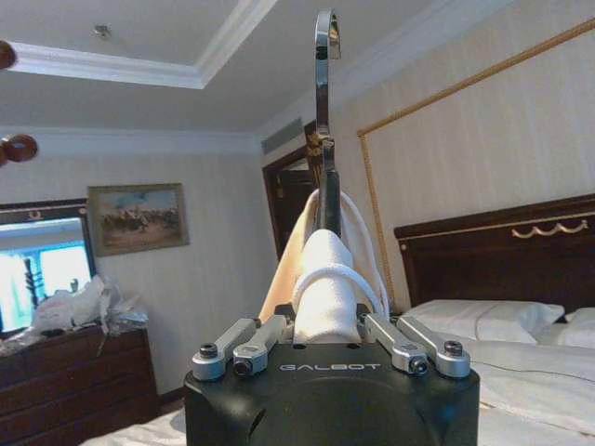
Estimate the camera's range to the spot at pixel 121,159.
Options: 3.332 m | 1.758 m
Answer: 3.332 m
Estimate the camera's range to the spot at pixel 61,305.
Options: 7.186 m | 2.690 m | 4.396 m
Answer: 2.690 m
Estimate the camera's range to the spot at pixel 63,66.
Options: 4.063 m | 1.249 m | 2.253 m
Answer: 2.253 m
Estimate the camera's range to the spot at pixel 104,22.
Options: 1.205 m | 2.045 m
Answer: 2.045 m
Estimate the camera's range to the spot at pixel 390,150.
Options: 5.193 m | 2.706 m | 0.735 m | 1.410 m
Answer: 2.706 m
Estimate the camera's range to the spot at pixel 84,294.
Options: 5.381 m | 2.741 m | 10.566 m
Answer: 2.741 m
